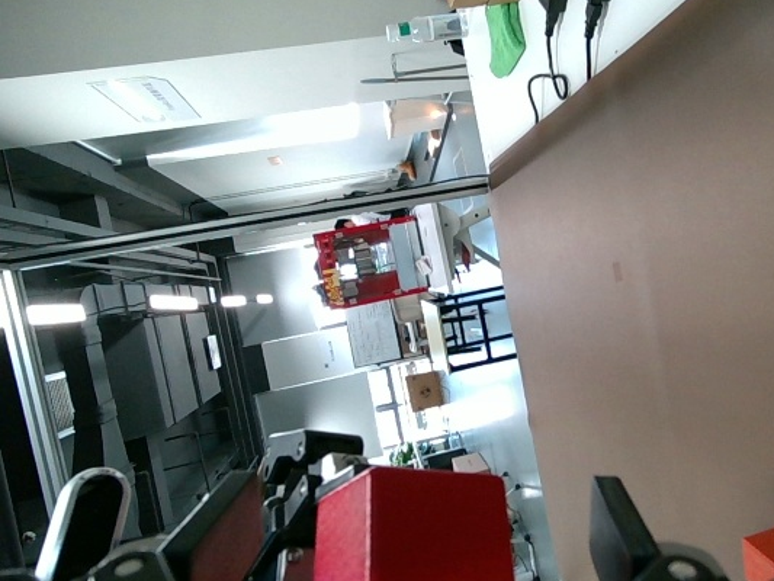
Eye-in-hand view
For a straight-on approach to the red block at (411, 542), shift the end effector 0.3 inches left and 0.8 inches down.
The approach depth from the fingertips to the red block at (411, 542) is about 0.3 inches.
